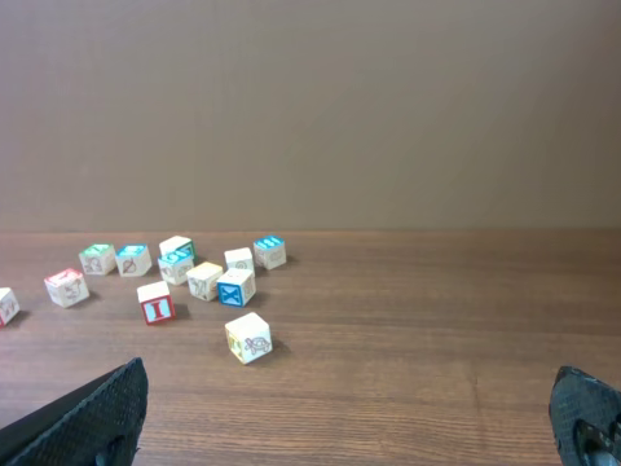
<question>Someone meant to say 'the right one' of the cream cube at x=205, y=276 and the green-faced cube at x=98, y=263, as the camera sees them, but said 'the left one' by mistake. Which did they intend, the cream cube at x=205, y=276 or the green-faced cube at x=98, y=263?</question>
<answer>the cream cube</answer>
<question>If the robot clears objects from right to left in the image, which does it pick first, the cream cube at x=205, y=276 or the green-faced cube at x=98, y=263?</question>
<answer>the cream cube</answer>
